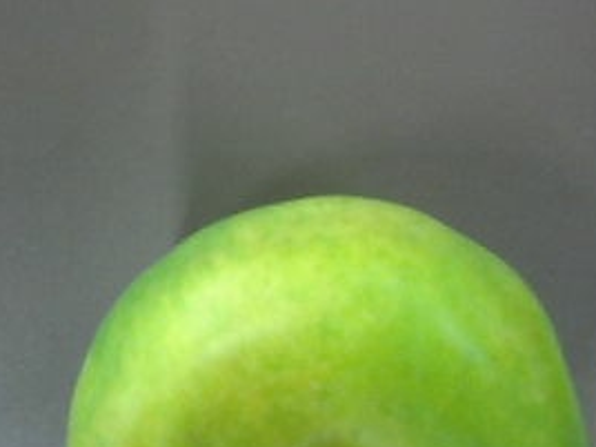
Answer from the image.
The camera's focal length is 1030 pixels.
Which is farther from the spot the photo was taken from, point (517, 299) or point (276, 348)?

Point (517, 299).

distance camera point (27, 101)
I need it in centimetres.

Around 19.5 centimeters.

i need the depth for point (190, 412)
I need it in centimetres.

Around 14.3 centimeters.

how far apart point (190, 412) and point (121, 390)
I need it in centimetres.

Around 1.3 centimeters.

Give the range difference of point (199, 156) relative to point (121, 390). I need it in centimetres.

Around 4.8 centimeters.

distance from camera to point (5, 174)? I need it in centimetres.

Around 19.7 centimeters.

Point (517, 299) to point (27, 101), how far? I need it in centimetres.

Around 9.7 centimeters.

